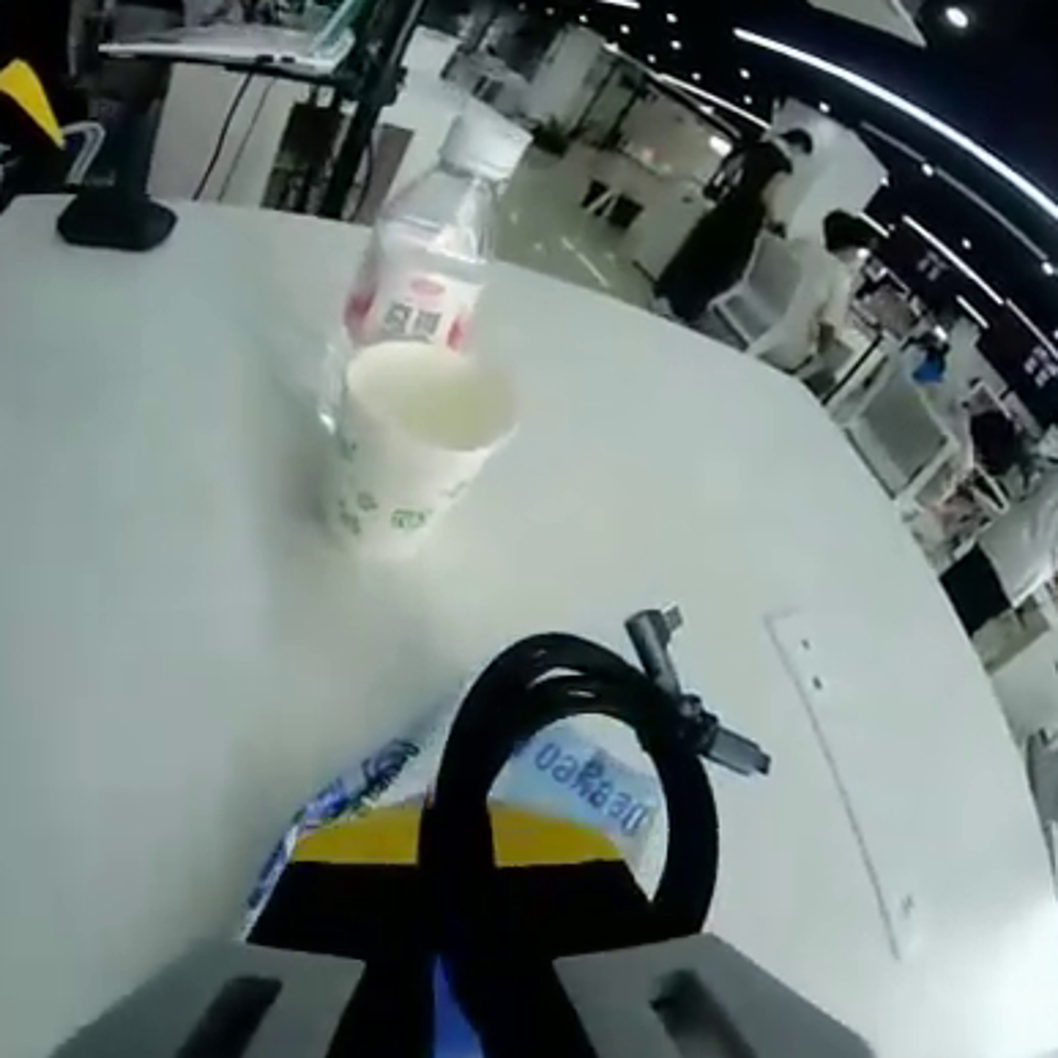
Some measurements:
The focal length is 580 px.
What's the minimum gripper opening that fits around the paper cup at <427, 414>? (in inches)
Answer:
2.3 inches
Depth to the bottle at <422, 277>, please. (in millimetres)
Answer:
230 millimetres
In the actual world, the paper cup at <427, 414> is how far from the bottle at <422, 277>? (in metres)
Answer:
0.061 metres
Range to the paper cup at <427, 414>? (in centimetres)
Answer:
24.5 centimetres
